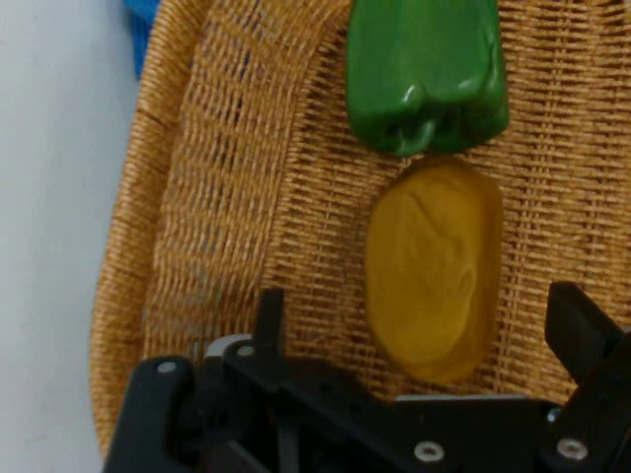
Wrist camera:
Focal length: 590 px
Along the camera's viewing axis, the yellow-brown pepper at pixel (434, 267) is 21.8 cm out.
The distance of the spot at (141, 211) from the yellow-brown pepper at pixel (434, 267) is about 12.4 cm.
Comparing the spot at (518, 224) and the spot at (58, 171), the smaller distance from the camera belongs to the spot at (518, 224).
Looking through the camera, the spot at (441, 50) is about 22.4 cm away.
